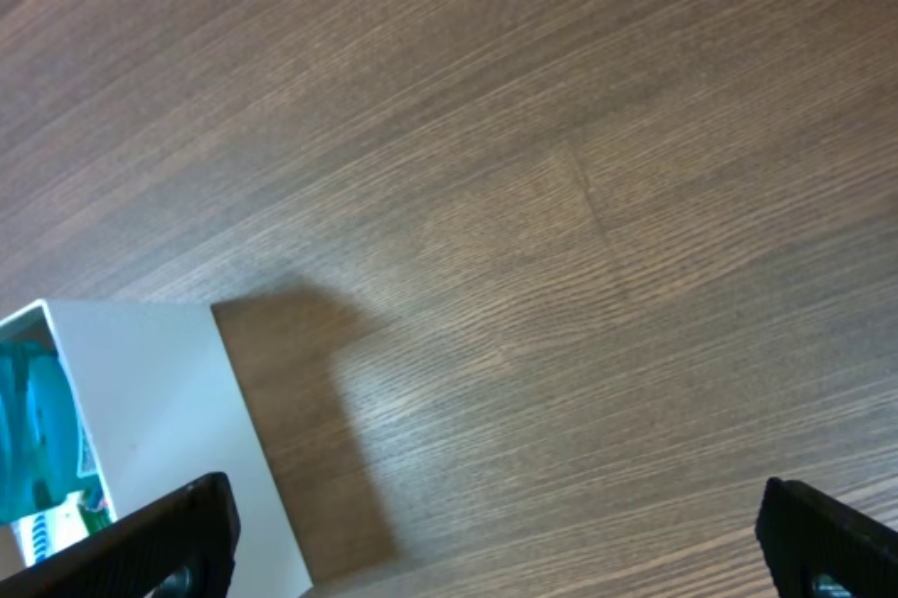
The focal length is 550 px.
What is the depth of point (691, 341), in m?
0.282
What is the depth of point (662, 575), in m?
0.280
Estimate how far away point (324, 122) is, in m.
0.333
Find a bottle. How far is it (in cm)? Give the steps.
Location: (32, 445)
Opposite edges: (37, 346), (37, 511)
Apparent size = 511 - 346 = 165 px
True size ≈ 7.1 cm
Depth = focal length × true size / apparent size = 550 × 7.1 / 165 = 23.7 cm
